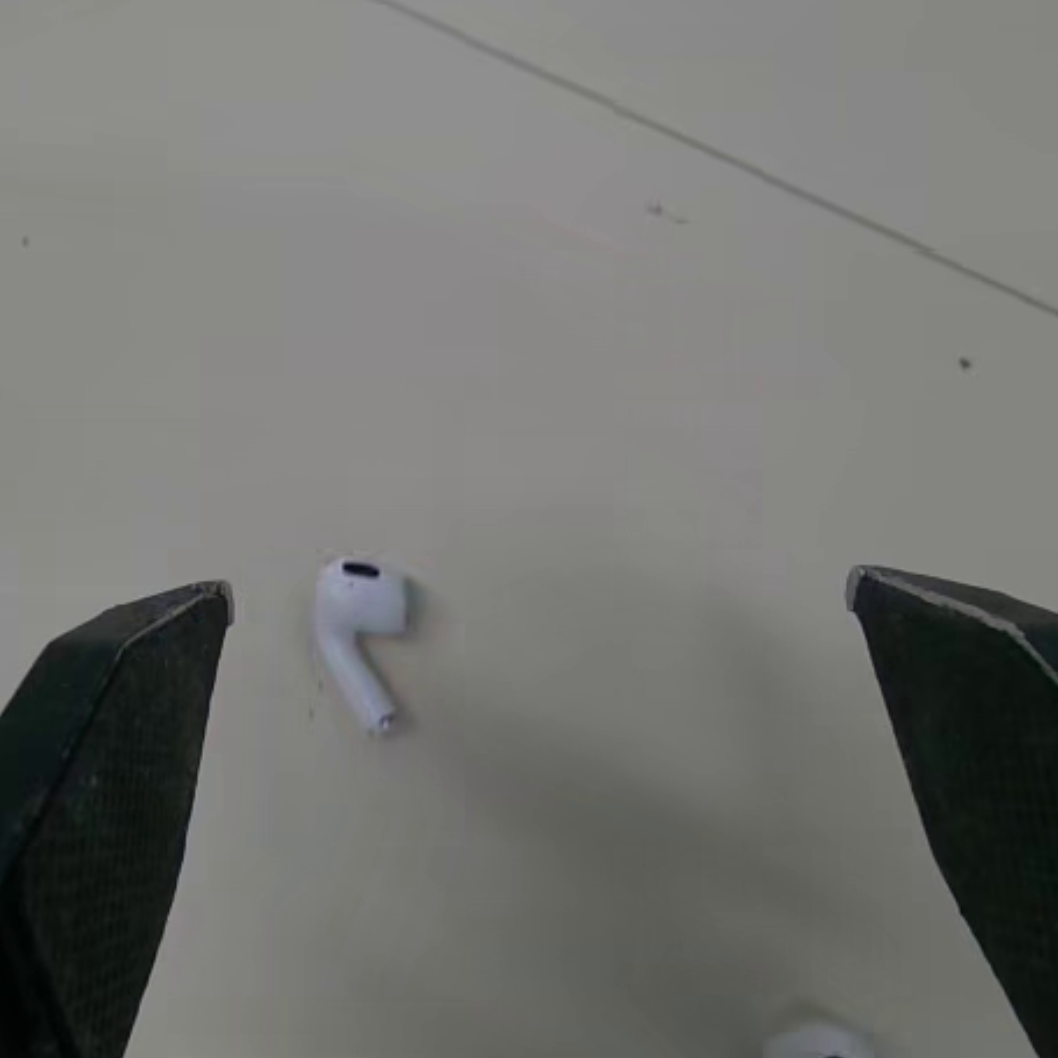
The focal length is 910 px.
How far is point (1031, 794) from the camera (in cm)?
7.0
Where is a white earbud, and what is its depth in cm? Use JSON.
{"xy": [354, 633], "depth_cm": 16.6}
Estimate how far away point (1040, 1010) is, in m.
0.069
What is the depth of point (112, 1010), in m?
0.069
